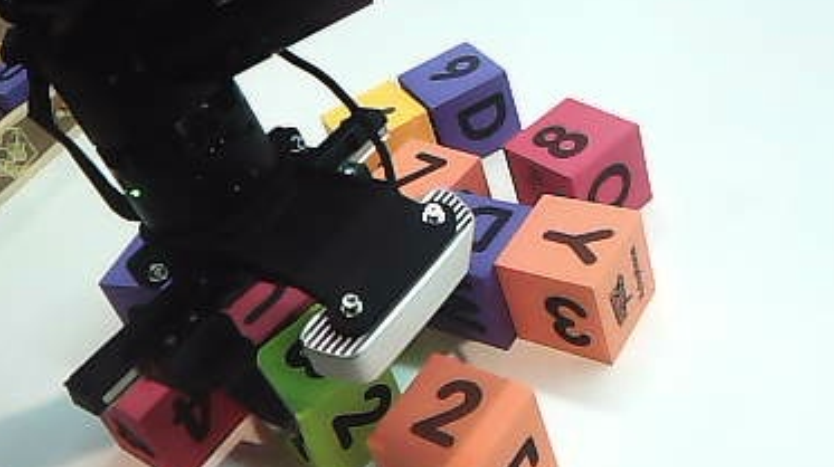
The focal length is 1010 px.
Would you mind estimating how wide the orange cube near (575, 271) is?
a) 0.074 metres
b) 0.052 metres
a)

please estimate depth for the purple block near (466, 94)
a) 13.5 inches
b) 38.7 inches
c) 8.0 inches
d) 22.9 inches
d)

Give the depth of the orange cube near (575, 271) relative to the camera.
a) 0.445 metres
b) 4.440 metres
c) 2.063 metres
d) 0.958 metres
a)

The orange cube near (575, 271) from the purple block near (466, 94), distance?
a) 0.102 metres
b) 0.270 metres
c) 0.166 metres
c)

